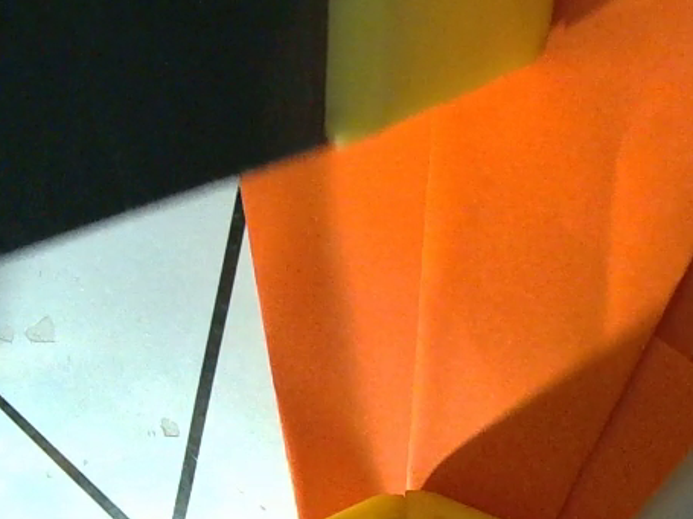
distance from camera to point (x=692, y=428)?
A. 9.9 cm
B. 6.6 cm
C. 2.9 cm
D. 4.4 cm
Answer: B
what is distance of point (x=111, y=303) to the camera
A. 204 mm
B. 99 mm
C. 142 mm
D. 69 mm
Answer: C
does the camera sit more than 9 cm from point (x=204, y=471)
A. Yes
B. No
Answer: A
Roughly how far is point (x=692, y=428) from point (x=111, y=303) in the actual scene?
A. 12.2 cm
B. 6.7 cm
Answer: A
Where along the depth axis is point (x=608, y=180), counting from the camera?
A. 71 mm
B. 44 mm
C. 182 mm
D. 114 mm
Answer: A
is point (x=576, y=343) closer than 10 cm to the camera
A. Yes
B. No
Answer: A
